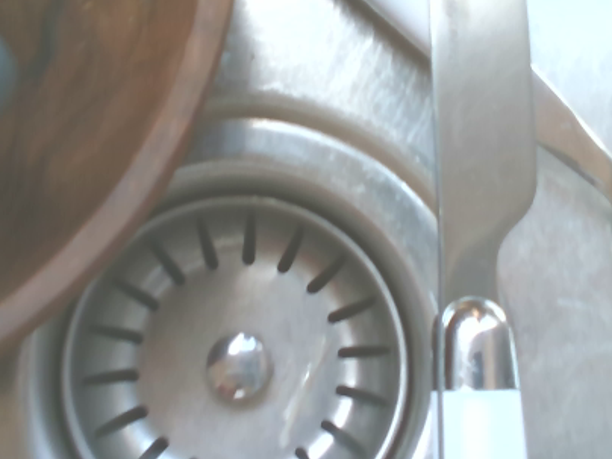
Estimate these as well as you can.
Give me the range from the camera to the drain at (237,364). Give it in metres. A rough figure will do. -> Approx. 0.22 m.
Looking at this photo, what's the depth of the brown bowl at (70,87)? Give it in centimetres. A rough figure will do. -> Approx. 19 cm.
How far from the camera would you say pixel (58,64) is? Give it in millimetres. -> Approx. 196 mm.
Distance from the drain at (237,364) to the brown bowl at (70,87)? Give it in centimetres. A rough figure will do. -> Approx. 7 cm.
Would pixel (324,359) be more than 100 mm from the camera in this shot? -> Yes.
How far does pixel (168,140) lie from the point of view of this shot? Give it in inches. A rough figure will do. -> Approx. 6 in.
